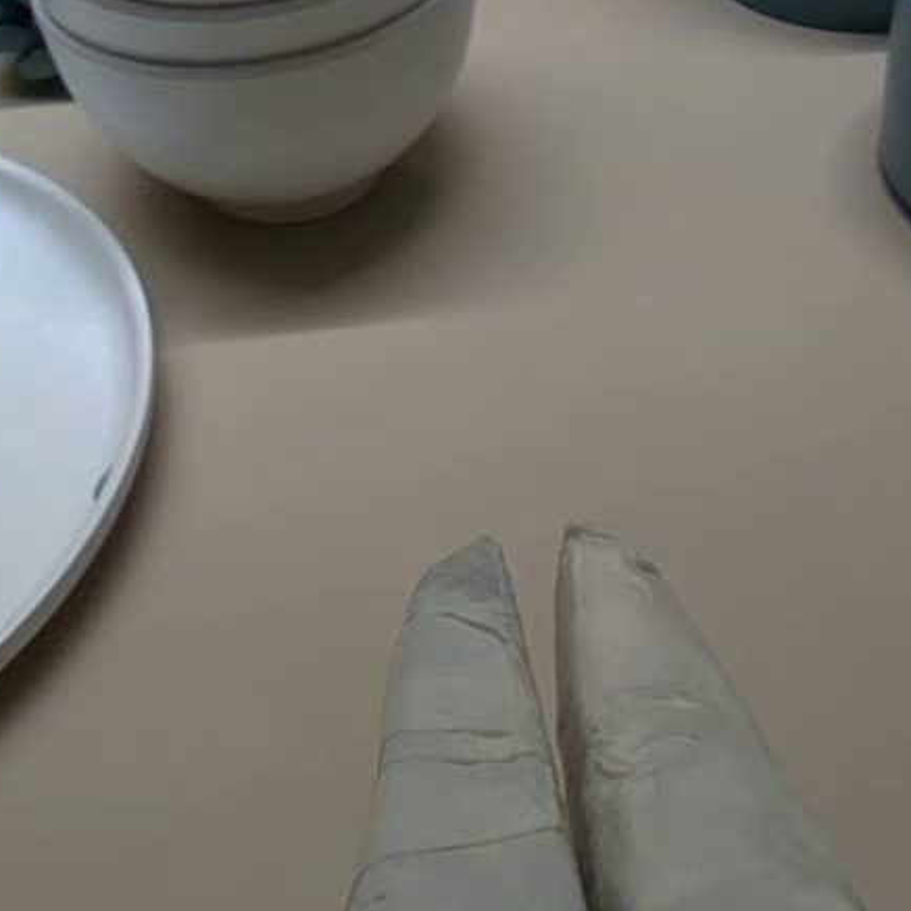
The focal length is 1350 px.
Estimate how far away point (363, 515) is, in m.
0.309
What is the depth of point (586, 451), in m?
0.316
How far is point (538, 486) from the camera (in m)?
0.310
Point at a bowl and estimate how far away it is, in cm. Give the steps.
Location: (274, 132)
Endpoints: (100, 126), (456, 74)
Span in the image = √((456 - 100)² + (126 - 74)²) = 360 px
Physical span ≈ 9.0 cm
Depth = focal length · physical span / span in the image = 1350 · 9.0 / 360 = 33.8 cm
